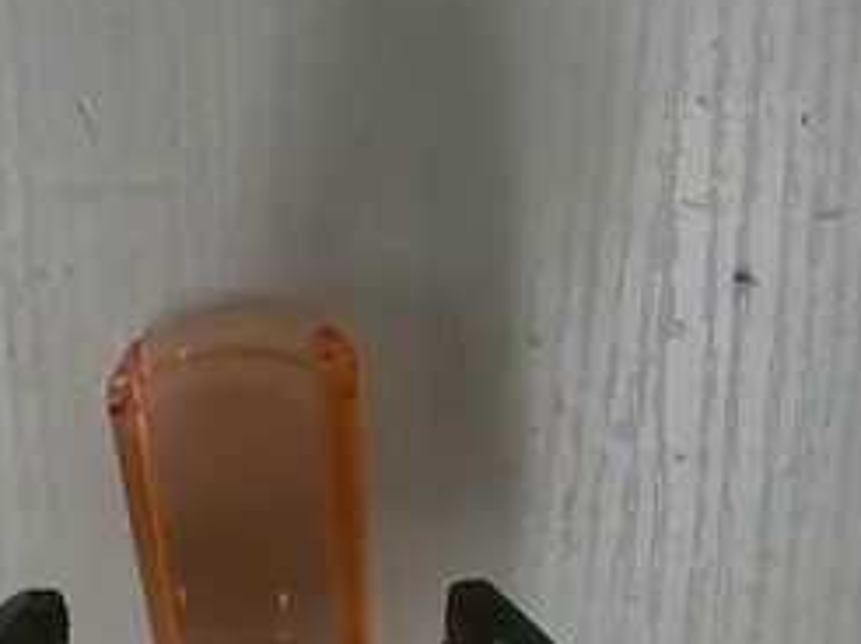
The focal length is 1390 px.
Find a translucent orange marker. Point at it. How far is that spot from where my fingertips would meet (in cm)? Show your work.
Where the fingertips would meet: pixel (255, 616), depth ≈ 14.9 cm
Translucent orange marker: pixel (232, 400), depth ≈ 14.6 cm
Ahead = object depth - fingertip depth = 14.6 - 14.9 = -0.3 cm
Right of the fingertips ≈ -0.2 cm
Down from the fingertips ≈ -2.3 cm
Distance = √(ahead² + right² + down²) = √((-0.3)² + (-0.2)² + (-2.3)²) = 2.3 cm
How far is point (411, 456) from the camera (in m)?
0.161
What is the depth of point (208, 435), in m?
0.147
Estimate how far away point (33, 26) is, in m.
0.144
